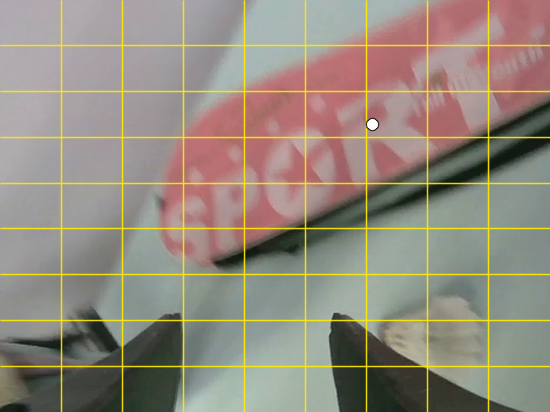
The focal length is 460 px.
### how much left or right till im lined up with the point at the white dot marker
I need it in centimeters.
11.7 to the right

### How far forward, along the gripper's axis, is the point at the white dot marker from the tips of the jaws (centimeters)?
32.9

